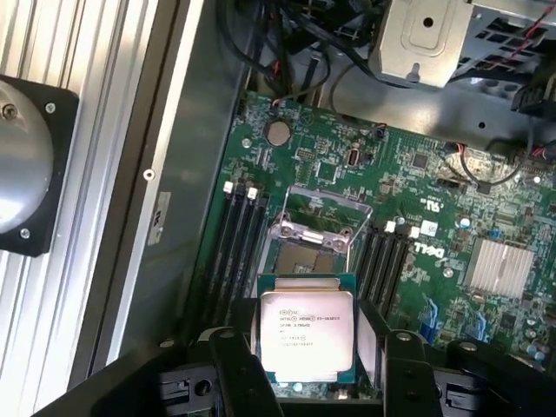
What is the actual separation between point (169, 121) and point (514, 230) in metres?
0.289

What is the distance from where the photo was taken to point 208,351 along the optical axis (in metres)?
0.106

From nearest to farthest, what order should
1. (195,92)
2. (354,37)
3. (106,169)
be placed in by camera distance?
(195,92) → (354,37) → (106,169)

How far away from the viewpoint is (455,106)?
29.6cm

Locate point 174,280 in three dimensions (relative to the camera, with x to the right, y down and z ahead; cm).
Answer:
(-7.8, 5.1, 25.8)

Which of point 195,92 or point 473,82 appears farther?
point 473,82

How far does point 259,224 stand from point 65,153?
0.641ft

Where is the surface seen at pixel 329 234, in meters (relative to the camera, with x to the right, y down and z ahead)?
(0.043, 0.019, 0.285)

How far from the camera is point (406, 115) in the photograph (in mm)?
298

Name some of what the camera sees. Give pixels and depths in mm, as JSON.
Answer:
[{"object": "cpu cover", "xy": [313, 233], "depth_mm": 284}, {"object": "silver heatsink", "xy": [500, 263], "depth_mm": 276}]

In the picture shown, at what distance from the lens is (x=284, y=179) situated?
11.48 inches

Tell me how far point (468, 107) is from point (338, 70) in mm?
118

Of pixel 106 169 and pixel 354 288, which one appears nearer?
pixel 354 288

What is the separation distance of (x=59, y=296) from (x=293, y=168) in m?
0.257

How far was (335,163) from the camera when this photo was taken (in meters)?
0.290

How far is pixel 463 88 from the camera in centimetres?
29.5

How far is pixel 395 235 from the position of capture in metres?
0.278

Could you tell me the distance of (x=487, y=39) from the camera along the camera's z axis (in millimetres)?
234
